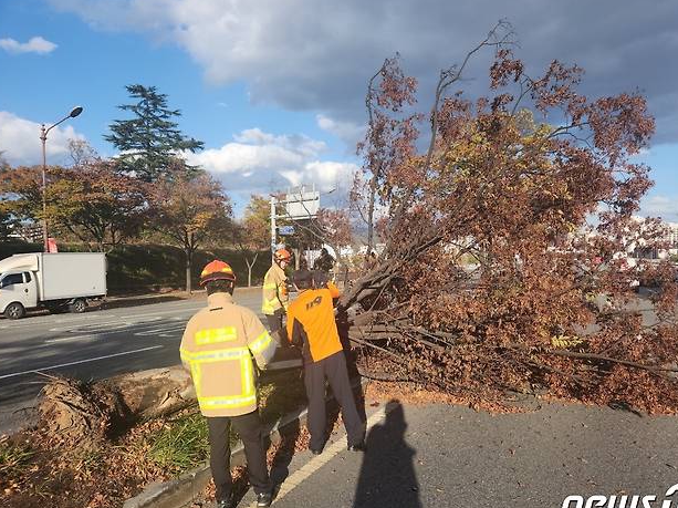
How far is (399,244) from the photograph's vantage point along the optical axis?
7.08 metres

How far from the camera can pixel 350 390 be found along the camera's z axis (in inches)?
188

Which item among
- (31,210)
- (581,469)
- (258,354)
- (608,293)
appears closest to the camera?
(258,354)

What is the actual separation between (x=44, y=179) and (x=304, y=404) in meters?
23.1

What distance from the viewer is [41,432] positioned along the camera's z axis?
4069 millimetres

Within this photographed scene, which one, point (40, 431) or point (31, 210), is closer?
point (40, 431)

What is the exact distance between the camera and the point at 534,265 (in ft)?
19.9

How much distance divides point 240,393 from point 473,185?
13.7 ft

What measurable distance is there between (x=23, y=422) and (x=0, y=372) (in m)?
4.51

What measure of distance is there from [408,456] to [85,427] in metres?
2.72

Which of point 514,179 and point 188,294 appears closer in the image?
point 514,179

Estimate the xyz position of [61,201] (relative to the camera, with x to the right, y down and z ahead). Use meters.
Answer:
(-13.86, -2.59, 25.91)

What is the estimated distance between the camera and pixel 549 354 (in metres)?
5.81

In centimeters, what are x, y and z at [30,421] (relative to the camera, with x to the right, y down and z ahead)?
(-267, 145, 447)

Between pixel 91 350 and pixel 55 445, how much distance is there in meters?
7.76

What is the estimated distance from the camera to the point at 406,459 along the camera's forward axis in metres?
4.50

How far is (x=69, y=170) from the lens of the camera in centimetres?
2730

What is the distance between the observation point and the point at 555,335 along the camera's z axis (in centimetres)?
612

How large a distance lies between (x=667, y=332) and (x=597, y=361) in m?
0.80

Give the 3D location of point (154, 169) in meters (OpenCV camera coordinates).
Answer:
(-16.36, -7.44, 45.85)

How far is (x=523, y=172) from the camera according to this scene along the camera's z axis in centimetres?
693

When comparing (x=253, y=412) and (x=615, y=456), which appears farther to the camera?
(x=615, y=456)

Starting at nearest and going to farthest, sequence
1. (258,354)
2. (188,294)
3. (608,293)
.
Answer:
1. (258,354)
2. (608,293)
3. (188,294)
